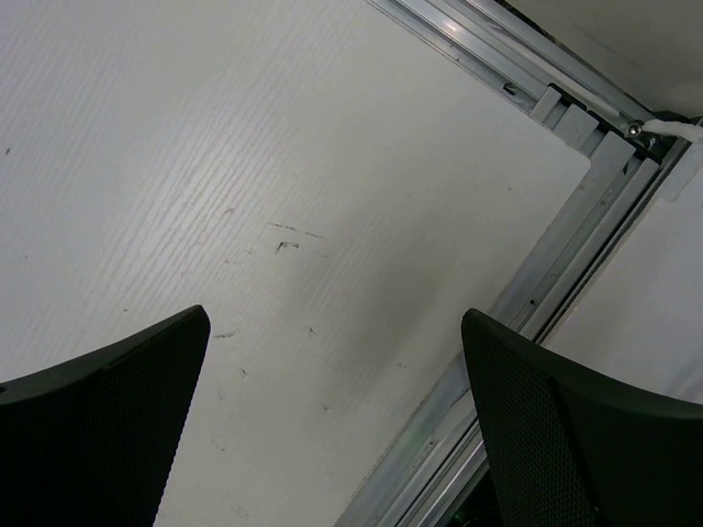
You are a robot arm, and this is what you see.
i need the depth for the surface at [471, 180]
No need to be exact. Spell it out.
Ten inches.
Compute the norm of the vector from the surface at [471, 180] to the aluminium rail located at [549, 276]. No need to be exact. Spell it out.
Three inches.
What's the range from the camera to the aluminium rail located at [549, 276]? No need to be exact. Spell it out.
Eleven inches.
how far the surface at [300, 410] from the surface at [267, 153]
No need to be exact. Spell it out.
Six inches.
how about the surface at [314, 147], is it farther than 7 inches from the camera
Yes.
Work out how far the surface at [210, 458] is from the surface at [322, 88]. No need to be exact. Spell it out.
Nine inches.
